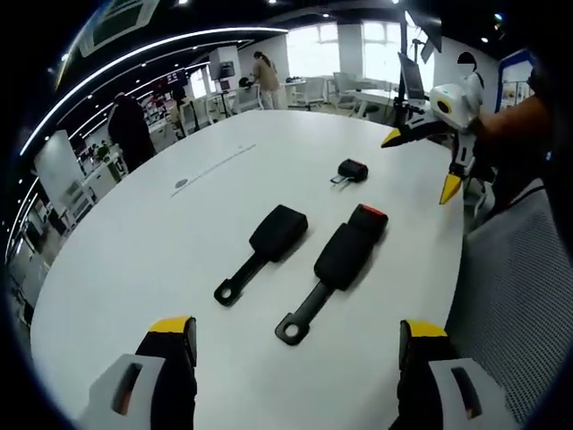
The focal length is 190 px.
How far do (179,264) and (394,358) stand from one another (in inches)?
12.23

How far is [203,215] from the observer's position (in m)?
0.319

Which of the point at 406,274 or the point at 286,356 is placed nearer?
the point at 286,356

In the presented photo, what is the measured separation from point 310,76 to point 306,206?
16.066 feet

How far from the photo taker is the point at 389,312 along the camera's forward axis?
18.1cm

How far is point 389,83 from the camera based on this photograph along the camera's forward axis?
2.633m

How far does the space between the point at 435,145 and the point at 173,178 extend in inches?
33.44

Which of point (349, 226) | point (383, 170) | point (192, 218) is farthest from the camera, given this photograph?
point (383, 170)

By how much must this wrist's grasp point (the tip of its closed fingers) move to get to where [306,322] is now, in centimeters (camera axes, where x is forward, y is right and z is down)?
(6.7, 0.9, 3.8)

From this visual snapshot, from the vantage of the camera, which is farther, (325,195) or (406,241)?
(325,195)

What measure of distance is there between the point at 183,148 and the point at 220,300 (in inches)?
27.68

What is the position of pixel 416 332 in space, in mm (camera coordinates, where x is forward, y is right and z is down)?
(74, 64, 54)

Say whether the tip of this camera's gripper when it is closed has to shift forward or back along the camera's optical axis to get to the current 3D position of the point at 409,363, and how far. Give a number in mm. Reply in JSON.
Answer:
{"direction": "back", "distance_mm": 57}

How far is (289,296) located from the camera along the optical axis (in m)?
0.209

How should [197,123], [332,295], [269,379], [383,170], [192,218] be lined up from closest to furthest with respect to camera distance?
1. [269,379]
2. [332,295]
3. [192,218]
4. [383,170]
5. [197,123]

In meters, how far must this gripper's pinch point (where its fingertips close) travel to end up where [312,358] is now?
0.084

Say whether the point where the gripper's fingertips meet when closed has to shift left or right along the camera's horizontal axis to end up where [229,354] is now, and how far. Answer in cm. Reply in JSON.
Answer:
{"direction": "left", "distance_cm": 7.4}

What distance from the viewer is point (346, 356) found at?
6.13 inches

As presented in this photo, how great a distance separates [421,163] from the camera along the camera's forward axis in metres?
0.388

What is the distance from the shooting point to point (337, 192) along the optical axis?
327 millimetres

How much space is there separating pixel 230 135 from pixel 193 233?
48.6cm

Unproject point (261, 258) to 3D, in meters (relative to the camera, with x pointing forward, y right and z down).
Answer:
(0.240, -0.042, 0.037)

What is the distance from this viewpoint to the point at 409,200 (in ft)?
0.979

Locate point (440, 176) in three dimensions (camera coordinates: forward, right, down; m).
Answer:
(0.347, 0.351, -0.128)

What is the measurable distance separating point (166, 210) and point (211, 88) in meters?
4.611

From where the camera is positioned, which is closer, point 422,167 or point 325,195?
point 325,195

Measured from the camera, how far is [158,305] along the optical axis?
0.205m
